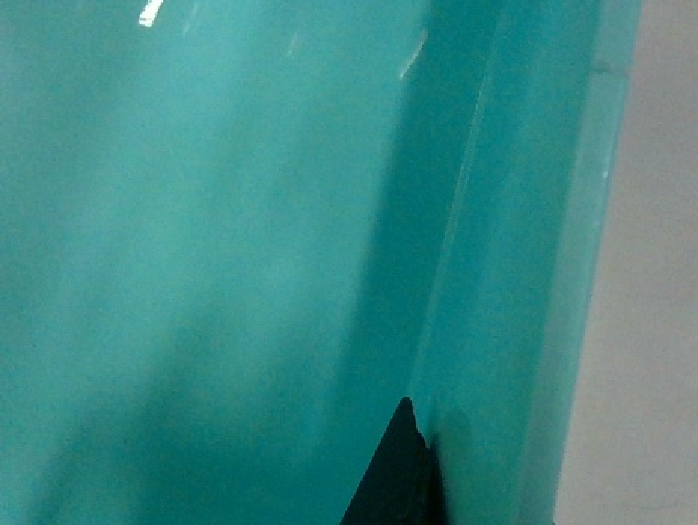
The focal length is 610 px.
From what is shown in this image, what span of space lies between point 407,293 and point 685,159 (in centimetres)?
10.9

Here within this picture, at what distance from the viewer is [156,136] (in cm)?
17.4

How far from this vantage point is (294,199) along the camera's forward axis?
0.170 meters

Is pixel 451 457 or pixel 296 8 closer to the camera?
pixel 451 457

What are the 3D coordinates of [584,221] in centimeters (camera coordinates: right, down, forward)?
(2.5, -0.4, 6.3)

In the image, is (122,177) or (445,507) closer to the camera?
(445,507)

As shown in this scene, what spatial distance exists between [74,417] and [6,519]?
3.0 centimetres

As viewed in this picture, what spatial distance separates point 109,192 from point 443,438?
0.417ft

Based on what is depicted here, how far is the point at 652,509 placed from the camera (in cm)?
17.1

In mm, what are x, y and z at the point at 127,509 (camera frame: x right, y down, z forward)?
(-55, 62, 154)

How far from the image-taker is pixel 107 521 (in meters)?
0.154

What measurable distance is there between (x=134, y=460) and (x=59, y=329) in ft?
0.134

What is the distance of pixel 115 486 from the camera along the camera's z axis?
15.5cm

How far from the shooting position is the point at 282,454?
155 mm

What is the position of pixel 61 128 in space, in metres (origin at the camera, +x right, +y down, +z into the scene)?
(-0.080, -0.037, 0.174)

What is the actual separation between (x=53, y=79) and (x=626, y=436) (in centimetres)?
19.5

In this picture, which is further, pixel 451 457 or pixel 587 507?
pixel 587 507

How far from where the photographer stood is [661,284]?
186mm

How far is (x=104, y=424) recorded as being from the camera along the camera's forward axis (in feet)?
0.522

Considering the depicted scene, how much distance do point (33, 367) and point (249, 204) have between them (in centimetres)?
7.1

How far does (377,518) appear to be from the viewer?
6.9cm
